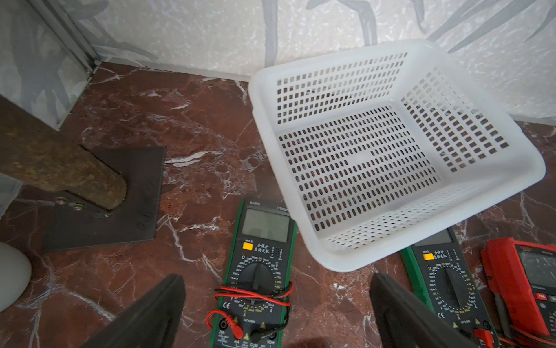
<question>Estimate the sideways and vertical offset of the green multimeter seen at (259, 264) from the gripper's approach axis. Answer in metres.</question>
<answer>0.021 to the left, 0.121 down</answer>
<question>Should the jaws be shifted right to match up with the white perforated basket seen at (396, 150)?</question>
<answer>Yes</answer>
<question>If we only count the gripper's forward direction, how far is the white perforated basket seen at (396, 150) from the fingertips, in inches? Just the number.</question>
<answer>11.1</answer>
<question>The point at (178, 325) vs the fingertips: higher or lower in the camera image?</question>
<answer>Lower</answer>
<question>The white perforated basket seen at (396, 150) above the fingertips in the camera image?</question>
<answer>Yes</answer>
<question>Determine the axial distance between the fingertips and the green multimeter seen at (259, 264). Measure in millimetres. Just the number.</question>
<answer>110</answer>
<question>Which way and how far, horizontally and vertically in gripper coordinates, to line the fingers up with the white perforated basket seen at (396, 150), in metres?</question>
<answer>0.226 to the right, 0.041 down</answer>
